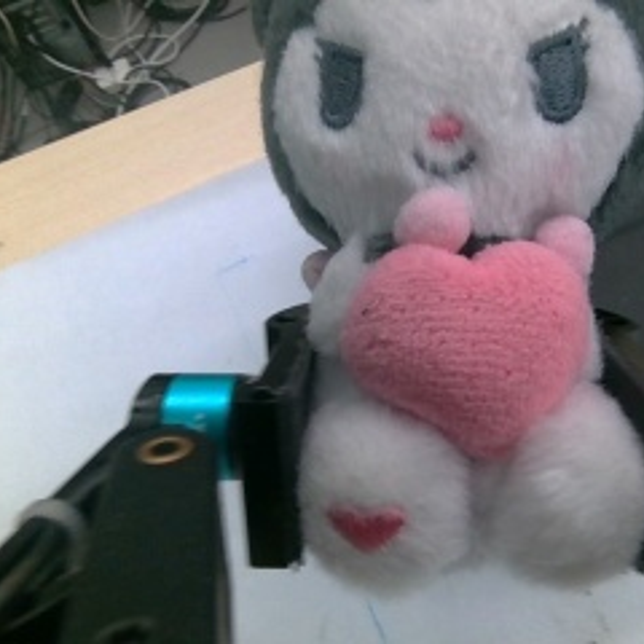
Question: If y coordinates were measured upward from the bottom edge of the photo, which of the plush toy or the pink heart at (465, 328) would have the smaller y?
Answer: The pink heart

Question: If the photo were a map with north at the top, would the plush toy be north of the pink heart?
Answer: Yes

